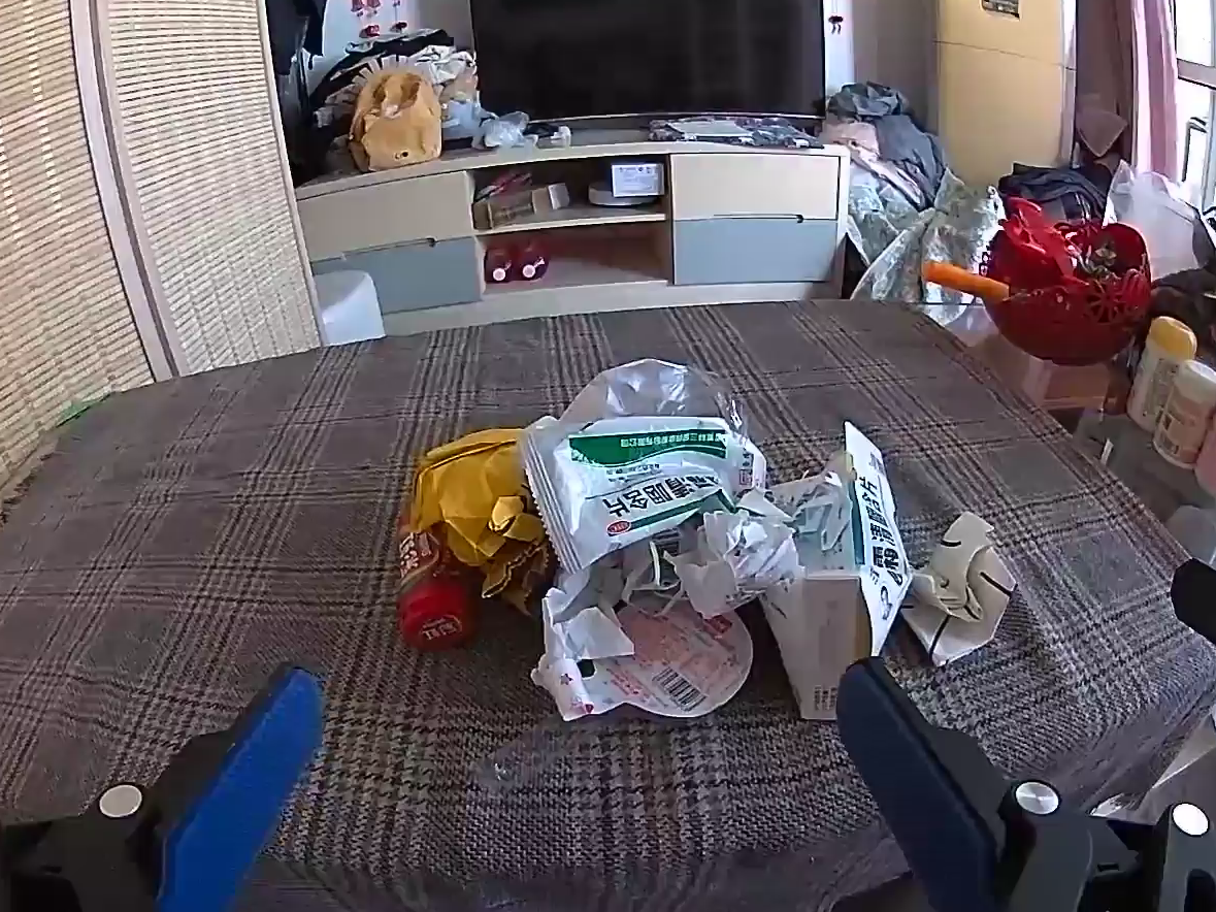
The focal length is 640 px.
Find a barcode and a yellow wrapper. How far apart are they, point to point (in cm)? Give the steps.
Barcode: pixel (670, 681), depth ≈ 25.7 cm
Yellow wrapper: pixel (469, 481), depth ≈ 27.9 cm
Offset in the image plane ≈ 12.1 cm
Depth offset = 27.9 − 25.7 = 2.2 cm
Straight-line distance = √(offset in the image plane² + depth offset²) = √(12.1² + 2.2²) = 12.3 cm
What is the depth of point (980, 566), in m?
0.266
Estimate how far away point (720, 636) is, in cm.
26.9
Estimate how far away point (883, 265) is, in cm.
145.7
